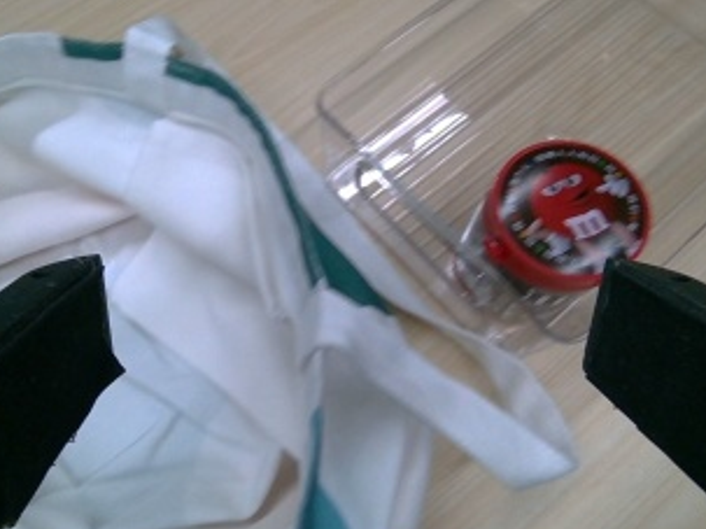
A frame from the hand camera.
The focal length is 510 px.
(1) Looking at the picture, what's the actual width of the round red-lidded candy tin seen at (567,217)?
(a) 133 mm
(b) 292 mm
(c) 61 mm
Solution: (c) 61 mm
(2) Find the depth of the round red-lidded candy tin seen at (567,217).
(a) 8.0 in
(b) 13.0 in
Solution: (a) 8.0 in
